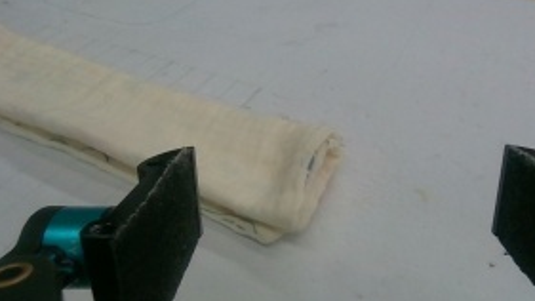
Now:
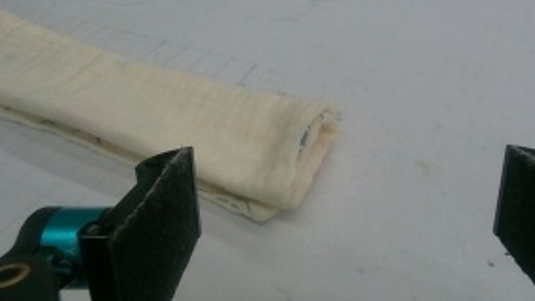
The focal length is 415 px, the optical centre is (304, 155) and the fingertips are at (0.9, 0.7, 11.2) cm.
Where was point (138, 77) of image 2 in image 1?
[147, 97]
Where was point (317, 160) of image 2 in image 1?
[321, 185]
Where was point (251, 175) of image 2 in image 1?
[261, 199]
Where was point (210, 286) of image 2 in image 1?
out of view
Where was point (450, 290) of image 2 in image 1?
out of view
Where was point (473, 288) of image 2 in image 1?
out of view
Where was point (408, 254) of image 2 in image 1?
[406, 280]
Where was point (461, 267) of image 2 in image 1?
[457, 295]
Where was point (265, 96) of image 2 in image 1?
[272, 120]
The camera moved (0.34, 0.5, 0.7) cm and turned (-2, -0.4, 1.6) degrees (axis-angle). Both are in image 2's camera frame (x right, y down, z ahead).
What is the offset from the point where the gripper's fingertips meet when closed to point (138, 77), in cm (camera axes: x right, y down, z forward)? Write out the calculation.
Same point in image 1: (147, 97)
Lens distortion: small
With the camera's turn undone = (147, 97) rotated by (2, 0.4, -1.6) degrees = (148, 87)
Disparity in x = 148 - 138 = 10 px
Pixels from centre = 148 - 304 = -156 px
Depth = (focal length * move right - pixels from centre * move ahead) / disparity = (415 * 0.34 - (-156) * 0.7) / 10 = (141.1 - (-109.2)) / 10 = 250.3 / 10 = 25.0 cm
Right of the camera = (x - centre x) * depth / focal length = (138 - 304) * 25.0 / 415 = -10.0 cm
Down from the camera = (y - centre y) * depth / focal length = (77 - 155) * 25.0 / 415 = -4.7 cm
Offset = (right, down, depth) - fingertips = (-10.0, -4.7, 25.0) - (0.9, 0.7, 11.2) = (-10.9, -5.4, 13.8) cm
Between the fingers? no
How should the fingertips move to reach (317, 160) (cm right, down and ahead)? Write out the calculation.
Same point in image 1: (321, 185)
Lens distortion: small
With the camera's turn undone = (321, 185) rotated by (2, 0.4, -1.6) degrees = (324, 170)
Disparity in y = 170 - 160 = 10 px
Pixels from centre = 170 - 155 = 15 px
Depth = (focal length * move down - pixels from centre * move ahead) / disparity = (415 * 0.5 - 15 * 0.7) / 10 = (207.5 - 10.5) / 10 = 197 / 10 = 19.7 cm
Right of the camera = (x - centre x) * depth / focal length = (317 - 304) * 19.7 / 415 = 0.6 cm
Down from the camera = (y - centre y) * depth / focal length = (160 - 155) * 19.7 / 415 = 0.2 cm
Offset = (right, down, depth) - fingertips = (0.6, 0.2, 19.7) - (0.9, 0.7, 11.2) = (-0.3, -0.5, 8.5) cm
Between the fingers? no
